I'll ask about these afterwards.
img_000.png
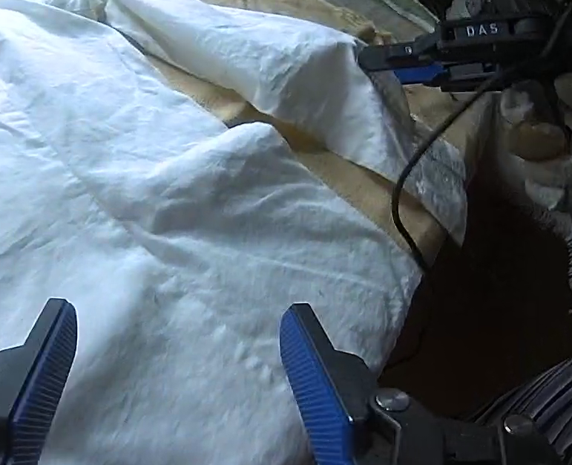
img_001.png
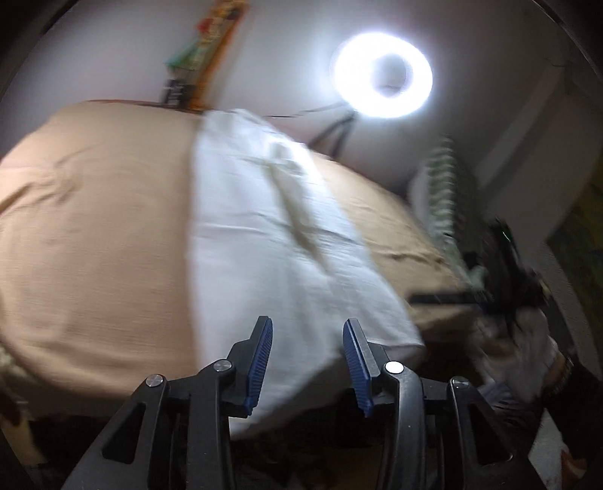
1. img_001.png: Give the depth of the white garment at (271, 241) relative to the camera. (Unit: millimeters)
About 214 mm.
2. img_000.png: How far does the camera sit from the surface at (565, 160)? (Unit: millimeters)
About 268 mm.
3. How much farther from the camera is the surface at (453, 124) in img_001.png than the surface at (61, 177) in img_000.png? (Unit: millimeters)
575 mm.
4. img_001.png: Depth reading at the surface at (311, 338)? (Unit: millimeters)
About 177 mm.
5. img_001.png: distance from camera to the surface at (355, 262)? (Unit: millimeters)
About 304 mm.
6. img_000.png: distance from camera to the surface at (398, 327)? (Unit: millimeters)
About 242 mm.
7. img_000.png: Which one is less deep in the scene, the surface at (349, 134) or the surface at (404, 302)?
The surface at (404, 302).
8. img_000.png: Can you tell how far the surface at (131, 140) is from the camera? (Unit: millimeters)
About 228 mm.
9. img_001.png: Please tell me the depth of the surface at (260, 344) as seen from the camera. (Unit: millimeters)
About 94 mm.
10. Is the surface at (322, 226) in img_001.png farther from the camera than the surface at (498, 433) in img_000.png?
Yes.
